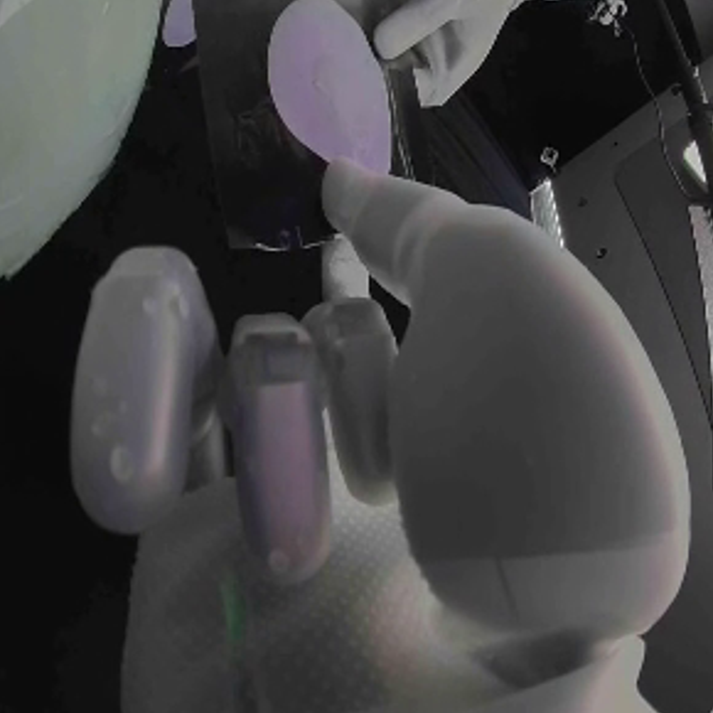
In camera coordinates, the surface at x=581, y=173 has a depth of 1958mm.
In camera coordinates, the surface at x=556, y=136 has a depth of 2053mm.
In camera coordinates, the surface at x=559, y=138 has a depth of 2054mm.
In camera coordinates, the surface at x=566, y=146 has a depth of 2069mm.
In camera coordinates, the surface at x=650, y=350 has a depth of 1133mm.
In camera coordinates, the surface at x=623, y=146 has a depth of 1668mm.
